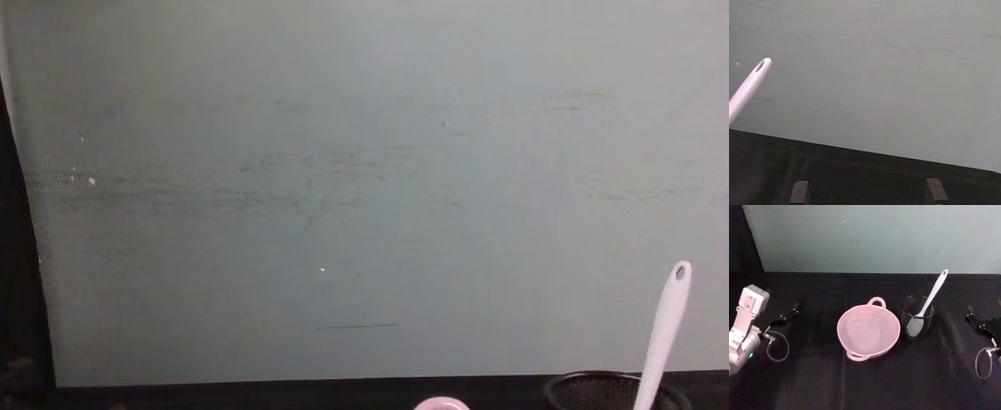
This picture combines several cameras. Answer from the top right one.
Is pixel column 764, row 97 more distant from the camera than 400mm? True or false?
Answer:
true
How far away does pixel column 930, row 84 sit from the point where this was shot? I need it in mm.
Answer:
742mm
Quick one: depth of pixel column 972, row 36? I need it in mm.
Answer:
697mm
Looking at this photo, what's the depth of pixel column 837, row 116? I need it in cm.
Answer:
78.5cm
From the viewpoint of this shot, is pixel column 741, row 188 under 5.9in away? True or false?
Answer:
false
